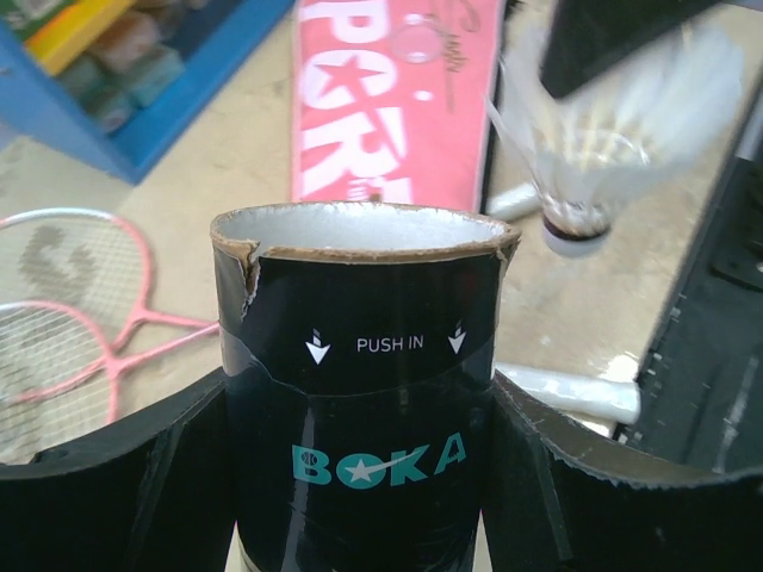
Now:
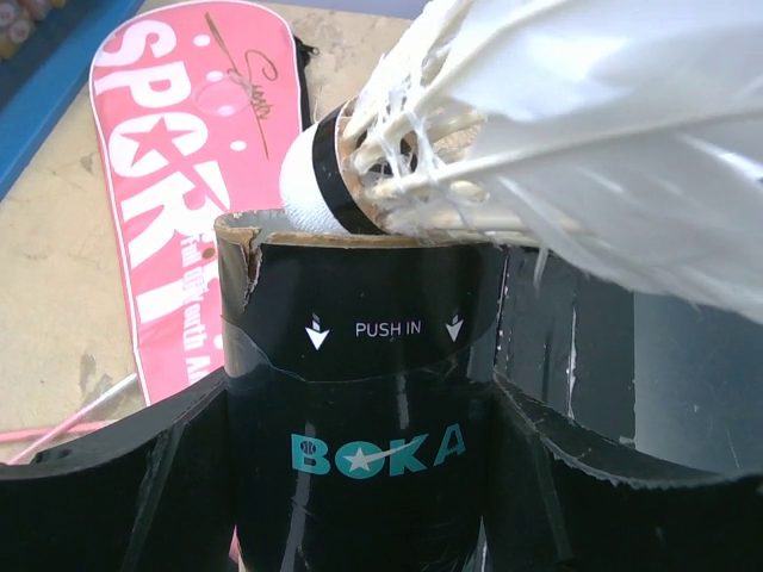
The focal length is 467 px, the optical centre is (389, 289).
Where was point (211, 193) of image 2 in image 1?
[388, 140]
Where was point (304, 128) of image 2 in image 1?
[494, 87]
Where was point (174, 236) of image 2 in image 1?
[345, 174]
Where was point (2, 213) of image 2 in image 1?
[203, 122]
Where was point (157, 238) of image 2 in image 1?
[330, 173]
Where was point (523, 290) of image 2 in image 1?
[698, 317]
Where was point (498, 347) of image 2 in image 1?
[650, 371]
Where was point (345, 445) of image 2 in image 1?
moved
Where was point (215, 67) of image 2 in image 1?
[416, 10]
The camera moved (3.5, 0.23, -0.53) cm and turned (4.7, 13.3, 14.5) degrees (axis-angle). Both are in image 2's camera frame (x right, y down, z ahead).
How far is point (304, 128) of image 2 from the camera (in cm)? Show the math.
Same point in image 1: (494, 87)
Lens distortion: small
Without the rotation = (494, 87) rotated by (-4.7, -13.3, -14.5) degrees = (337, 127)
Shift in x = 337 − 304 = 33 px
Pixels from centre = 337 − 389 = -52 px
Depth = (focal length × move right − pixels from centre × move ahead) ÷ shift = (467 × 3.5 − (-52) × (-0.53)) ÷ 33 = (1634.5 − 27.56) ÷ 33 = 1606.94 ÷ 33 = 48.7 cm
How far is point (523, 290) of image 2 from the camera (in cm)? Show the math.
Same point in image 1: (698, 317)
Lens distortion: small
Without the rotation = (698, 317) rotated by (-4.7, -13.3, -14.5) degrees = (564, 293)
Shift in x = 564 − 523 = 41 px
Pixels from centre = 564 − 389 = 175 px
Depth = (focal length × move right − pixels from centre × move ahead) ÷ shift = (467 × 3.5 − 175 × (-0.53)) ÷ 41 = (1634.5 − (-92.75)) ÷ 41 = 1727.25 ÷ 41 = 42.1 cm
